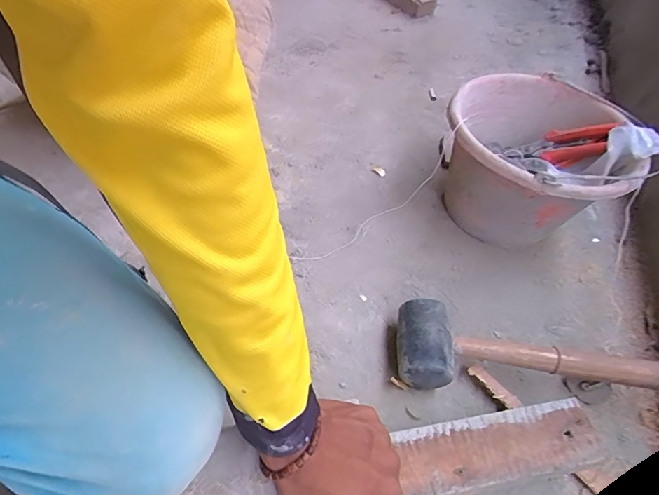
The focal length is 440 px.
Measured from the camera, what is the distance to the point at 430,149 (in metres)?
0.802

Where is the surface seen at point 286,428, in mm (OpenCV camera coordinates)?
(-29, 119, 287)

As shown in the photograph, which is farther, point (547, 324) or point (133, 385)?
point (547, 324)

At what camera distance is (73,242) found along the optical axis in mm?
277

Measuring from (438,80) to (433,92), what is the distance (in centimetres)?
5.5

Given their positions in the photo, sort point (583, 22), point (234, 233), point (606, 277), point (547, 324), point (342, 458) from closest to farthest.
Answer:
point (234, 233) < point (342, 458) < point (547, 324) < point (606, 277) < point (583, 22)

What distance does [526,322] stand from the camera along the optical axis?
1.996 ft

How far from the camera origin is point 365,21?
113.6cm

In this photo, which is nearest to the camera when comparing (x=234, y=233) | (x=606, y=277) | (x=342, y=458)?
(x=234, y=233)

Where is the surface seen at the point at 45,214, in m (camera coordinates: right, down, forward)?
(-0.188, -0.022, 0.274)

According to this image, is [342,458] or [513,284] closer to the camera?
[342,458]

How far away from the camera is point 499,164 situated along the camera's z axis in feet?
1.806

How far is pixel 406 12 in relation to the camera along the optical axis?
1139 millimetres

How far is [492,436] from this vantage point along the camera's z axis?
0.428 m

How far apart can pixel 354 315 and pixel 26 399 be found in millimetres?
391

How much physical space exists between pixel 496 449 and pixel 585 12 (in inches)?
62.29

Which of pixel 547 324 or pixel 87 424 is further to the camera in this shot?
pixel 547 324

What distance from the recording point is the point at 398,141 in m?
0.802

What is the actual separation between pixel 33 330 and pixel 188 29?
18.0 cm

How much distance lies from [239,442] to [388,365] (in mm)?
227

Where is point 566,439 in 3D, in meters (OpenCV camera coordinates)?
(0.222, 0.182, 0.440)

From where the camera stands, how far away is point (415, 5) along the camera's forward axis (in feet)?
3.683

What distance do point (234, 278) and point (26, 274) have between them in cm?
12.6
